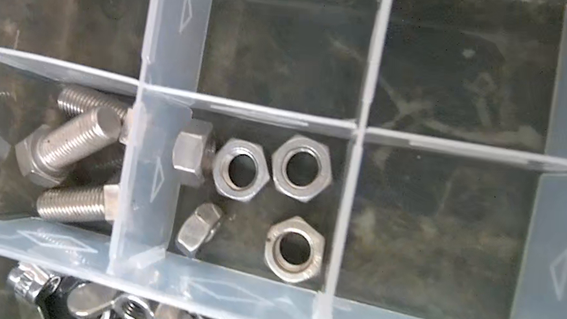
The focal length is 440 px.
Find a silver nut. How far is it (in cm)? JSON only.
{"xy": [295, 238], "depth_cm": 19.0}
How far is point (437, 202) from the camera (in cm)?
17.9
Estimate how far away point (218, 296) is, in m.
0.15
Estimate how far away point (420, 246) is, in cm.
18.1
